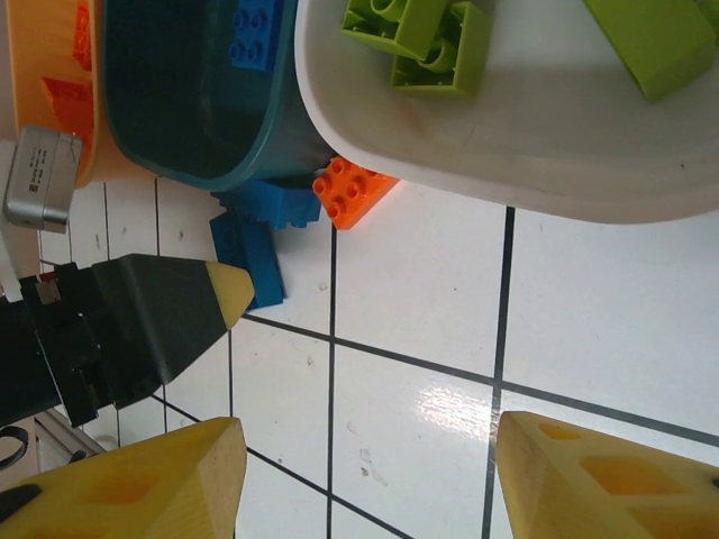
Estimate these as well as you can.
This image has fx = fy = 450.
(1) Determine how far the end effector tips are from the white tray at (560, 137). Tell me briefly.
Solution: My estimate: 141 mm.
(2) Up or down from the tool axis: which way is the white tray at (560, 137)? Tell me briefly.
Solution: It's up in the gripper's frame.
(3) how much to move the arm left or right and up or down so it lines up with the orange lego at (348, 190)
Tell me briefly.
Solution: That's 8 mm to the left and 10 mm up.
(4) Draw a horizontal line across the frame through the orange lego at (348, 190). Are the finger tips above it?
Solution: No.
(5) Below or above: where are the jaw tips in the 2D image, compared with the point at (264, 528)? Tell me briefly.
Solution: The jaw tips appear above the point at (264, 528) in the 2D image.
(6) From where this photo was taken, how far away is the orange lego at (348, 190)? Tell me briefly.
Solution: Maybe 225 mm.
